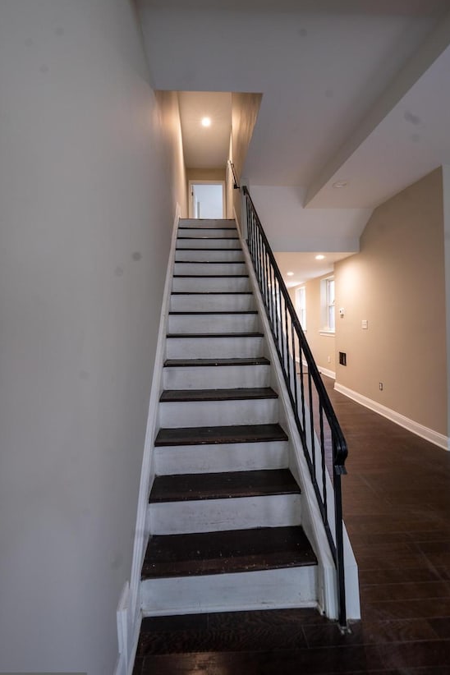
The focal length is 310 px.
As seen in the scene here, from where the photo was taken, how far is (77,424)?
2.76ft

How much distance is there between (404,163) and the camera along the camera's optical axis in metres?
2.90

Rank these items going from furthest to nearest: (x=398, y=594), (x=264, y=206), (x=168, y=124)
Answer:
1. (x=264, y=206)
2. (x=168, y=124)
3. (x=398, y=594)

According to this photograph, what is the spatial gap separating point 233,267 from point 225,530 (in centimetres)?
245

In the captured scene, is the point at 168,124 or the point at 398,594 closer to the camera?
the point at 398,594

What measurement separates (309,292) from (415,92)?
20.4 ft

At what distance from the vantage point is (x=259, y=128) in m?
2.63

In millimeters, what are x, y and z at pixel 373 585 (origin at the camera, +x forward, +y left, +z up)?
(1593, -726, -1204)

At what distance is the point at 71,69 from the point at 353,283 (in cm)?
470

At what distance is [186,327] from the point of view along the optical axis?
2.65 metres

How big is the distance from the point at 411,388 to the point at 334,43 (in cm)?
332

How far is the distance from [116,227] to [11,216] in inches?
27.4

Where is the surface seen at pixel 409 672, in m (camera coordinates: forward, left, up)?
(1.24, -0.69, -1.25)

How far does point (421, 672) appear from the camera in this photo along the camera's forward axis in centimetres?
124

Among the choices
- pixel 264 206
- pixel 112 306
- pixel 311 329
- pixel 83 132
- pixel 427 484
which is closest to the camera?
pixel 83 132

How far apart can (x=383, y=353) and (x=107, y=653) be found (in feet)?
13.3

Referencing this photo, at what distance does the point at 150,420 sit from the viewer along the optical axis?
178 centimetres

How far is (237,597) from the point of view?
1453 mm

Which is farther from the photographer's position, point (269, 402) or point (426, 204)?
point (426, 204)

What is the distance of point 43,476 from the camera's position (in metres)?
0.68

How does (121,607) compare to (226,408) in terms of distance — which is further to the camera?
(226,408)

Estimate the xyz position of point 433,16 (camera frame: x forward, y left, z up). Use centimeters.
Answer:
(162, -117, 180)

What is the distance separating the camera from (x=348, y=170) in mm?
3037
